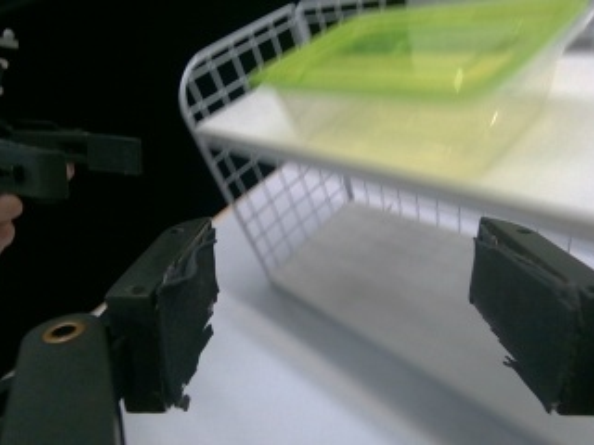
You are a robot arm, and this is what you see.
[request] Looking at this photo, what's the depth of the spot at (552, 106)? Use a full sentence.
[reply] The camera's distance to the spot at (552, 106) comes out to 223 mm.
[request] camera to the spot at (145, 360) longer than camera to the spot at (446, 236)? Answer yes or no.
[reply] no
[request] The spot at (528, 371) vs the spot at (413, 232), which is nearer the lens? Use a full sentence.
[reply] In the comparison between the spot at (528, 371) and the spot at (413, 232), the closer to the camera is the spot at (528, 371).
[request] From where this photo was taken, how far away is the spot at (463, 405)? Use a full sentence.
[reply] The distance from the camera to the spot at (463, 405) is 298 mm.
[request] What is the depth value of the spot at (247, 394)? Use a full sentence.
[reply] The spot at (247, 394) is at a depth of 367 mm.
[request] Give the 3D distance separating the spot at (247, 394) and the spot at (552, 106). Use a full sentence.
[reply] Measured point to point, the spot at (247, 394) and the spot at (552, 106) are 325 mm apart.
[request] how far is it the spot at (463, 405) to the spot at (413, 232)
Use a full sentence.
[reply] From the spot at (463, 405) to the spot at (413, 232) it is 193 mm.
